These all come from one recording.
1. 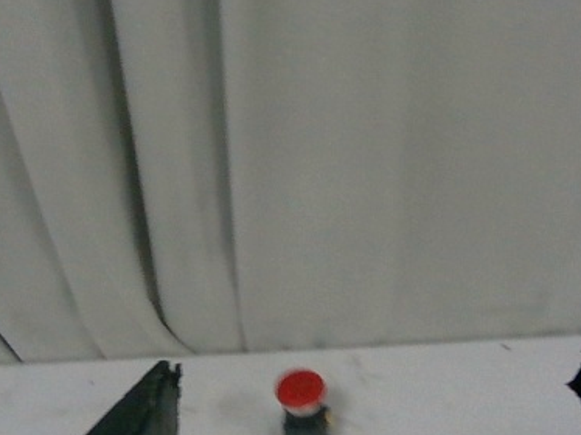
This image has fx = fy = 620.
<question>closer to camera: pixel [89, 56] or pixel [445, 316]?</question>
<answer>Pixel [89, 56]</answer>
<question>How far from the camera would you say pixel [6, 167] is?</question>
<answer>474 mm</answer>
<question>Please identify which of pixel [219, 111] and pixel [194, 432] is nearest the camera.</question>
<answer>Pixel [219, 111]</answer>
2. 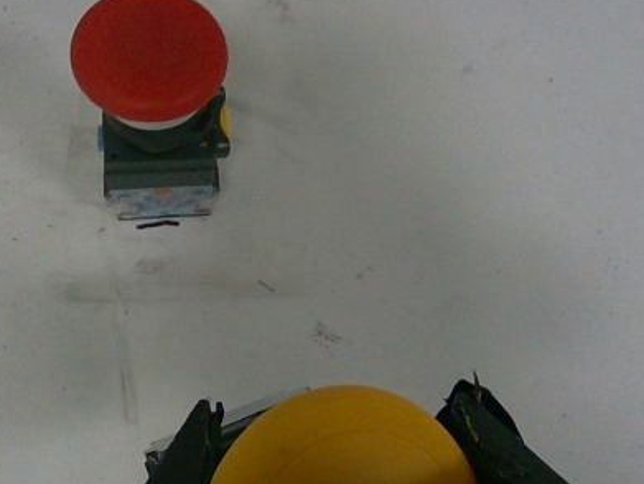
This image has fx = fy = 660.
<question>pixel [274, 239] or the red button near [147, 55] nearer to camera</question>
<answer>The red button near [147, 55]</answer>
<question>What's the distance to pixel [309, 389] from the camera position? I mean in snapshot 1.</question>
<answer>467 mm</answer>
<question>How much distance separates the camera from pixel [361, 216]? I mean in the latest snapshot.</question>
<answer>237 mm</answer>
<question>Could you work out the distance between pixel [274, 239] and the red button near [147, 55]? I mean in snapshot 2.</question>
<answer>86 mm</answer>
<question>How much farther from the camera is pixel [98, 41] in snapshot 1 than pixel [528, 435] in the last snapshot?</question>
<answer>194 mm</answer>
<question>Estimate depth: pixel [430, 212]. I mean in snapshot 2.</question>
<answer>242 mm</answer>
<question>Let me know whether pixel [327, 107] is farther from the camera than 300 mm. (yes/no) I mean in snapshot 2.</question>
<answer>No</answer>
